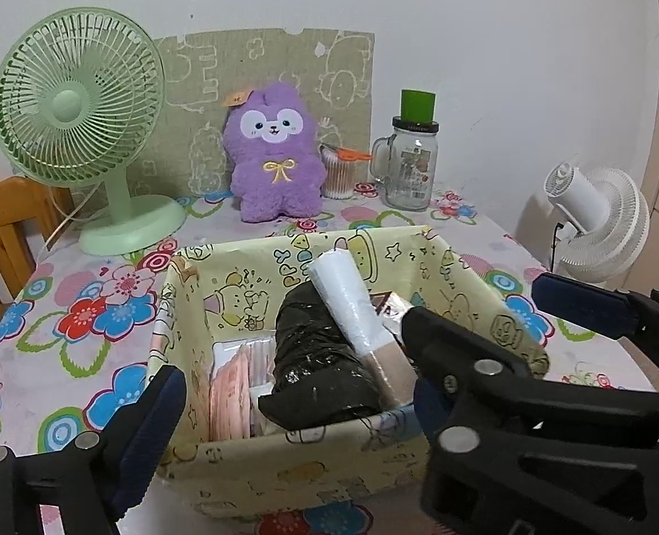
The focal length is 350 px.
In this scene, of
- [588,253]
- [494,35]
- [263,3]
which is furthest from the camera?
[588,253]

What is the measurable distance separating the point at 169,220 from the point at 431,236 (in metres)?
0.36

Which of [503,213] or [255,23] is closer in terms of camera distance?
[255,23]

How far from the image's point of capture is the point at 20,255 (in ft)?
1.59

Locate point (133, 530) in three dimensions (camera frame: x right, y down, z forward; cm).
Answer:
(-11.5, 16.0, 13.9)

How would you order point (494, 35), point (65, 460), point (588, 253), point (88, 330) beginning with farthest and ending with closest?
point (588, 253)
point (494, 35)
point (88, 330)
point (65, 460)

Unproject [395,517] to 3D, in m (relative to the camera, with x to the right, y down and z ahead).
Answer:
(0.043, 0.149, 0.167)

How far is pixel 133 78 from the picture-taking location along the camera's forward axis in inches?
11.19

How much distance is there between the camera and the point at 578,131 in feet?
2.30

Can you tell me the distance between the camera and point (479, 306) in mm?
202

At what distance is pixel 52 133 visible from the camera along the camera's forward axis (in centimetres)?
25.9

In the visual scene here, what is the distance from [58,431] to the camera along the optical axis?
0.18 metres

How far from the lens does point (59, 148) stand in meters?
0.27

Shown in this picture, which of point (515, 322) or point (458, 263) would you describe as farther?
point (458, 263)

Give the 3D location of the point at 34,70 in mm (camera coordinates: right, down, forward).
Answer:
(-302, -214, 217)

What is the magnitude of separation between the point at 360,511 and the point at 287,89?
55.0 centimetres

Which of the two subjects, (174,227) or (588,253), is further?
(588,253)

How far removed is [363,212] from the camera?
51.8 cm

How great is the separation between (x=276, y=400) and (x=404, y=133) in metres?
0.44

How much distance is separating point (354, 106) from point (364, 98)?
2.5 cm

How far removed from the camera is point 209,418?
19.6 centimetres

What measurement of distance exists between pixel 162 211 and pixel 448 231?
417mm

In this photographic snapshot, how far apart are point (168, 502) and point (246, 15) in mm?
614
